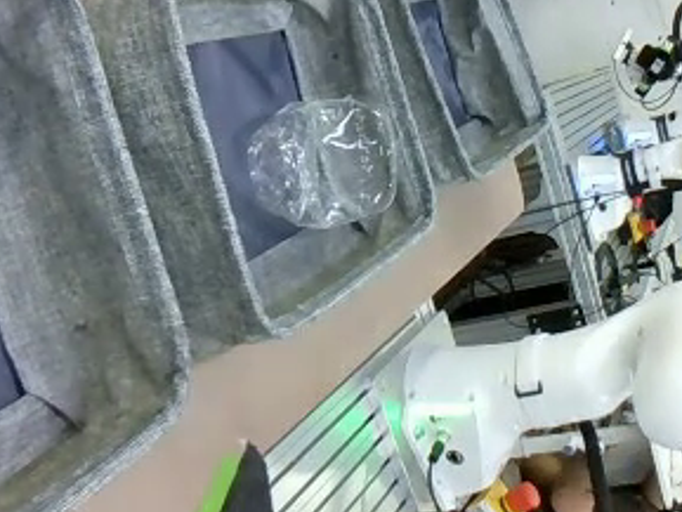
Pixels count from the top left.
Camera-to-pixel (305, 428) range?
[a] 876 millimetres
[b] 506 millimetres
a

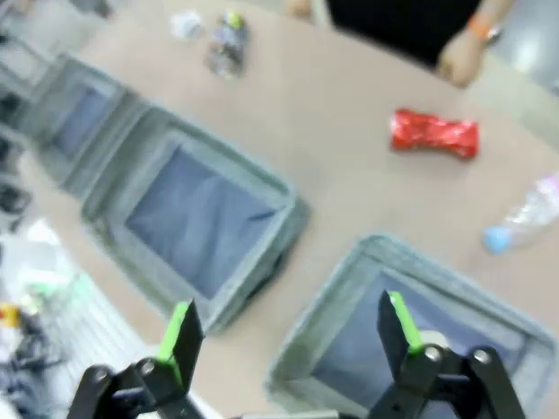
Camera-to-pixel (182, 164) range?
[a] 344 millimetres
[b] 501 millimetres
b

